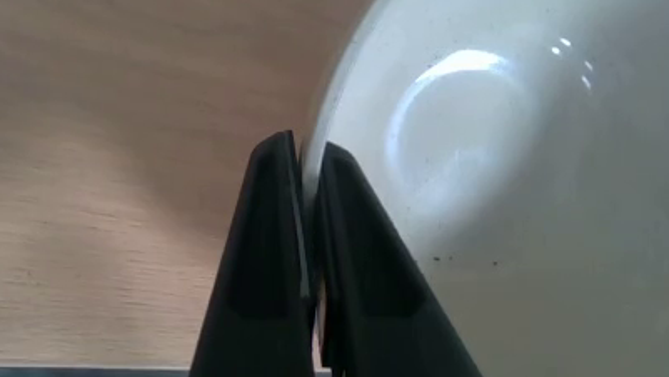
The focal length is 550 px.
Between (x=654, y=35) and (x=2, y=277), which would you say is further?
(x=654, y=35)

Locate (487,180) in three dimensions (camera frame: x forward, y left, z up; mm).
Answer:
(186, -49, 3)

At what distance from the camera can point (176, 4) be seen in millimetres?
167

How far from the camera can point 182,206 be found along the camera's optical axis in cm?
15.8

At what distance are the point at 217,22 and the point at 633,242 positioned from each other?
152mm

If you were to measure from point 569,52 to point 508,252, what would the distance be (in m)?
0.07

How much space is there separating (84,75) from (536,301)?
0.15 m

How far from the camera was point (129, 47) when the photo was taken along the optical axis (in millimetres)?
154

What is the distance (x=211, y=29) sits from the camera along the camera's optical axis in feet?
0.57

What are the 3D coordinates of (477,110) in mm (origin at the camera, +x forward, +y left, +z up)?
(179, -45, 25)

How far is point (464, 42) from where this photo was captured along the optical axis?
0.17 meters

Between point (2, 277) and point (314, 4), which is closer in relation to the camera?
point (2, 277)

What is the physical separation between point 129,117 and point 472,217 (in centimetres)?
11.4

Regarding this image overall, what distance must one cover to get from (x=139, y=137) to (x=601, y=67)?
0.14m

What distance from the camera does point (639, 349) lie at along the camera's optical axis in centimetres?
17.6

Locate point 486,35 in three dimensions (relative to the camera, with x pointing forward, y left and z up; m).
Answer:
(0.167, -0.044, 0.045)

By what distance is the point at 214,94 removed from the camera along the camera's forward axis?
172 mm

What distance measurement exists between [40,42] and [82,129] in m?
0.03

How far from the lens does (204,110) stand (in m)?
0.17

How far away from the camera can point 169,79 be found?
0.16 metres

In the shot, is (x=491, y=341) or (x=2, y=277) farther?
(x=491, y=341)
